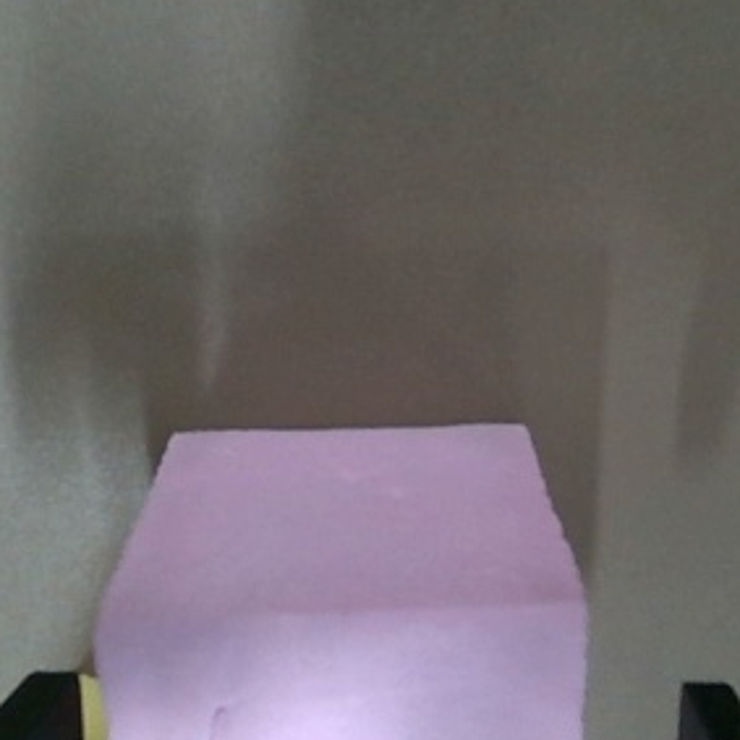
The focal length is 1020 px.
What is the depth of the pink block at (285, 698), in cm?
13.3
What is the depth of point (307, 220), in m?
0.172
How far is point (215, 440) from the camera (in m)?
0.177
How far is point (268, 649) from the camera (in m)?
0.129
